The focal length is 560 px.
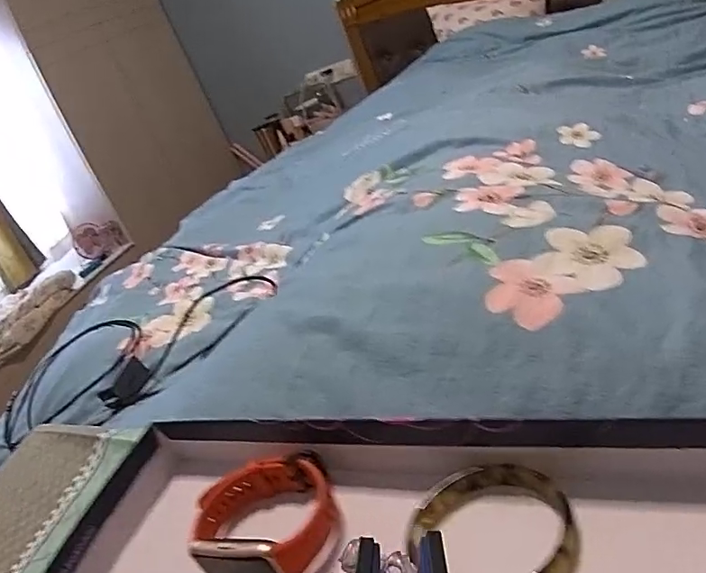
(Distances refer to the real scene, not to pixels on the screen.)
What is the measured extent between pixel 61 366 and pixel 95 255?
174.6cm

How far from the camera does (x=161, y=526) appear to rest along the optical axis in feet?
0.848

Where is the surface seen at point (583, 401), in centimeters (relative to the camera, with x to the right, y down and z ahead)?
(15.0, 7.0, 33.3)

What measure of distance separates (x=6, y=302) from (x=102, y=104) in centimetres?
98.2

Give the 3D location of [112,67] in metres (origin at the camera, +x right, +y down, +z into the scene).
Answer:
(-1.146, -1.115, 2.360)

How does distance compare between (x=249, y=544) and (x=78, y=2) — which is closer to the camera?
(x=249, y=544)

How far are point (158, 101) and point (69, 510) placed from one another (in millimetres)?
2644

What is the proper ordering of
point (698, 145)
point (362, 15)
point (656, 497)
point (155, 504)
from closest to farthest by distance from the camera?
point (656, 497), point (155, 504), point (698, 145), point (362, 15)

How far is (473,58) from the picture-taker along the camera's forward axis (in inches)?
65.60

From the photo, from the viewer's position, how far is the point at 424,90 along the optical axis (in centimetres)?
152.8

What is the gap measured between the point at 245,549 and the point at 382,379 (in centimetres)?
24.4

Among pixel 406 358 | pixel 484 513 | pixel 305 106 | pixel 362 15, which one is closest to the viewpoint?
pixel 484 513

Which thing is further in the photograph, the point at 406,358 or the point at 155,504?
the point at 406,358

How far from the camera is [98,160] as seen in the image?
2.293 metres

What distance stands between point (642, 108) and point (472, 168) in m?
0.396

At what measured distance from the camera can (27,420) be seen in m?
0.814

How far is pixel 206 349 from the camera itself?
695 mm

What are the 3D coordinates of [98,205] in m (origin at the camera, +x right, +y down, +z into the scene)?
(-1.167, -0.424, 2.374)

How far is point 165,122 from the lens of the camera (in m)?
2.605

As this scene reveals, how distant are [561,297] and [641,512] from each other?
25.2 centimetres

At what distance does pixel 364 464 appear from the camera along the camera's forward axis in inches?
8.95

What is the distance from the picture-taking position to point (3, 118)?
2204 millimetres

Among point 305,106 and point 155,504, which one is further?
point 305,106
